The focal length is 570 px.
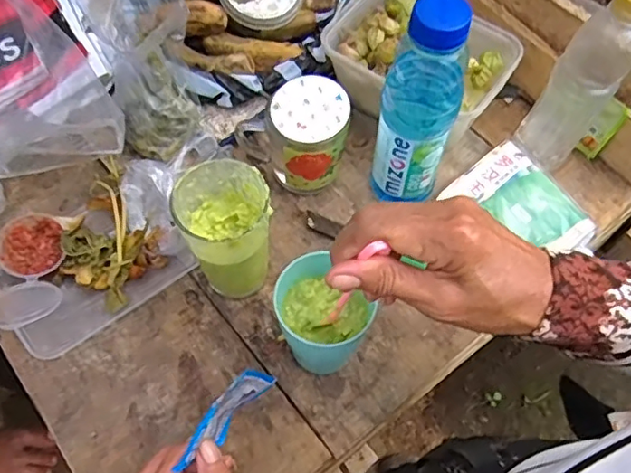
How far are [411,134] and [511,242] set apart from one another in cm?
18.9

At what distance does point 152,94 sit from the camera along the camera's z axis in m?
0.528

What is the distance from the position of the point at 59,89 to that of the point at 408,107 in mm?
349

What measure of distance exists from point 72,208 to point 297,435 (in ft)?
1.011

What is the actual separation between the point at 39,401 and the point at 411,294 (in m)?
0.333

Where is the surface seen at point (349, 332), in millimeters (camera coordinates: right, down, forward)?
(26, 71, 419)

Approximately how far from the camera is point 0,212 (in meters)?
0.539

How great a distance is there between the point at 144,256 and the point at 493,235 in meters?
0.332

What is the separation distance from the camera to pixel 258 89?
22.03 inches

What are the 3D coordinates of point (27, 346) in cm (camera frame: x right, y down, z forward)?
(-24.0, 9.2, 47.4)

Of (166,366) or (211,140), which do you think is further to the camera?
(211,140)

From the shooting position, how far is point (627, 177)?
574 mm

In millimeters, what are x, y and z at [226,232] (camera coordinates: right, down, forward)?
(-71, -3, 452)

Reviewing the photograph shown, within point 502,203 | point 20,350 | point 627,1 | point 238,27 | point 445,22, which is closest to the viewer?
point 445,22

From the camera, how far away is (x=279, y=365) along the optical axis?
47.4 centimetres

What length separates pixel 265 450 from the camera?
43.9cm

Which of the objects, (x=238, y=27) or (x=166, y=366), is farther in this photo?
(x=238, y=27)

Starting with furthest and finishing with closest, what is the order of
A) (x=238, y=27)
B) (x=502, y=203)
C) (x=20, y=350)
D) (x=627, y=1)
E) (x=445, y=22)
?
(x=238, y=27) → (x=502, y=203) → (x=20, y=350) → (x=627, y=1) → (x=445, y=22)

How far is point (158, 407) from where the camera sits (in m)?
0.455

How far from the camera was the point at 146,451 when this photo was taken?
43.5 centimetres

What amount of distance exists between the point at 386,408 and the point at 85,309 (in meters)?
0.277

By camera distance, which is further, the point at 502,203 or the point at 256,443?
the point at 502,203

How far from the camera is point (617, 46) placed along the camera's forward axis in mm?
472
